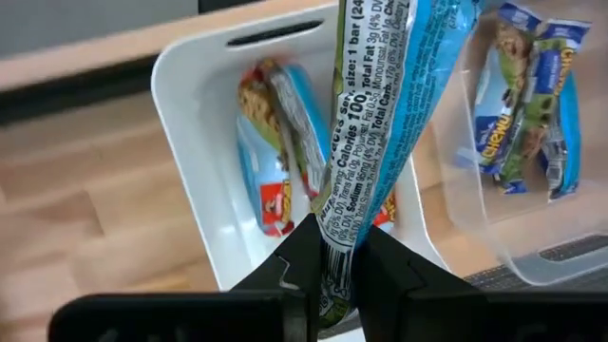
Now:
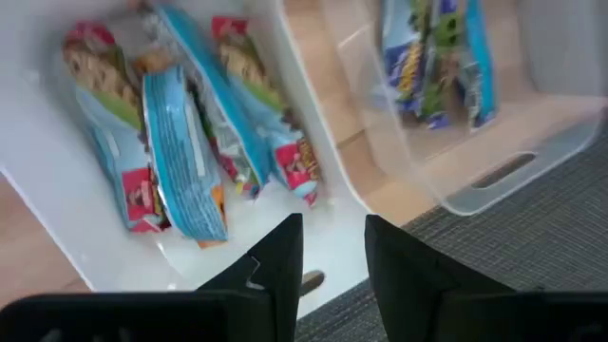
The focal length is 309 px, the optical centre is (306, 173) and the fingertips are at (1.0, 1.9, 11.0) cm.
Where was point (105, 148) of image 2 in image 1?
[248, 164]
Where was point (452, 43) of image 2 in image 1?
[543, 119]
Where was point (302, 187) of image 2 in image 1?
[382, 226]
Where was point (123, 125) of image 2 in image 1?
[265, 148]
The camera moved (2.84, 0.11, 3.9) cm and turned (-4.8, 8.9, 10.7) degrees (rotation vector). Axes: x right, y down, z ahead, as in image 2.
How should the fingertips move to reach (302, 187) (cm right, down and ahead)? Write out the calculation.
Same point in image 1: (382, 226)
Lens distortion: small
With the camera's turn undone = (382, 226) rotated by (4.8, -8.9, -10.7) degrees = (338, 189)
Disparity in x = 338 - 302 = 36 px
Pixels from centre = 338 - 306 = 32 px
Depth = (focal length * move right - pixels from centre * move ahead) / disparity = (309 * 2.84 - 32 * 3.9) / 36 = (877.56 - 124.8) / 36 = 752.76 / 36 = 20.9 cm
Right of the camera = (x - centre x) * depth / focal length = (302 - 306) * 20.9 / 309 = -0.3 cm
Down from the camera = (y - centre y) * depth / focal length = (187 - 173) * 20.9 / 309 = 0.9 cm
From the fingertips = (right, down, depth) - fingertips = (-0.3, 0.9, 20.9) - (1.0, 1.9, 11.0) = (-1.3, -1.0, 9.9) cm
Between the fingers? no
